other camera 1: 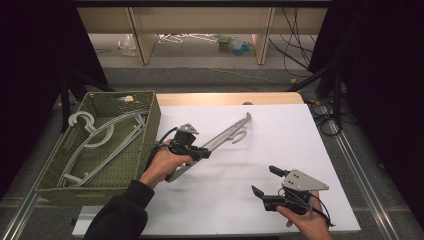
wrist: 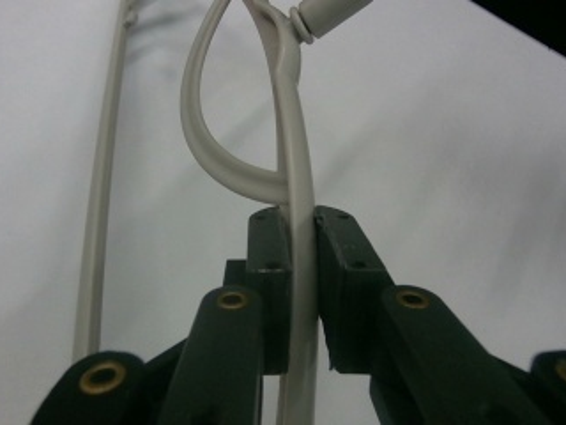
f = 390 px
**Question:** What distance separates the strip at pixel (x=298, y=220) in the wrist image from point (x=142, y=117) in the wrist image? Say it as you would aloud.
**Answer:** Seventeen centimetres.

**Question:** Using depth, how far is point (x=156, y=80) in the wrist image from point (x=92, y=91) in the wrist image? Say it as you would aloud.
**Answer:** Four centimetres.

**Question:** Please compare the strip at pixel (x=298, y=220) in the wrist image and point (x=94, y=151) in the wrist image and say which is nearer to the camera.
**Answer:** The strip at pixel (x=298, y=220) in the wrist image.

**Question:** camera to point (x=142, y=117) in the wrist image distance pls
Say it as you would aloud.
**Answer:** Twenty-two centimetres.

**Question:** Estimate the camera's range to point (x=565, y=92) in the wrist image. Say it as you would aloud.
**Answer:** Thirty-six centimetres.

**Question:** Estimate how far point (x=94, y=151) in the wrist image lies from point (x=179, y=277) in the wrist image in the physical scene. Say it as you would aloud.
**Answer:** Eight centimetres.

